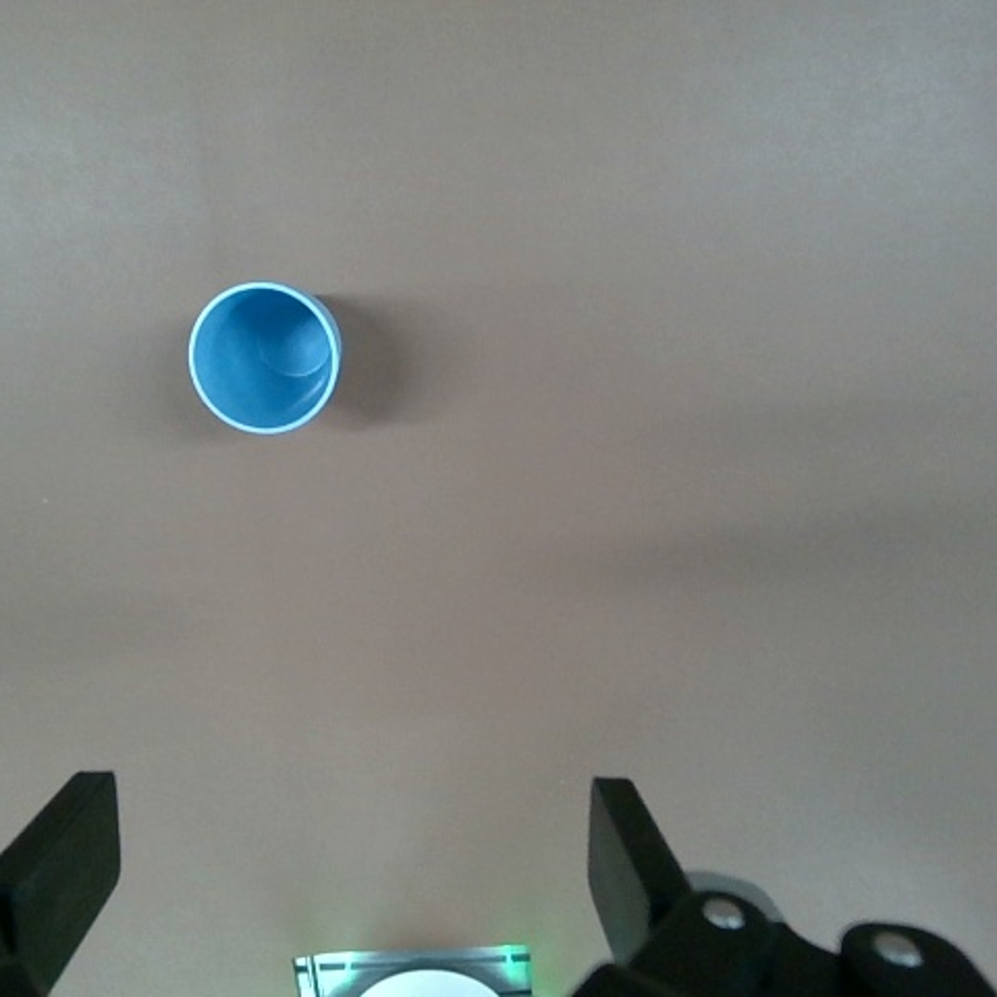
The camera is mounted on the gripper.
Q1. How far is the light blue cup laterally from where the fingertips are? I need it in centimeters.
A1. Best guess: 8.3 centimetres left.

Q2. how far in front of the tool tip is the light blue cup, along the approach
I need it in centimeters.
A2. 37.4 centimetres or so.

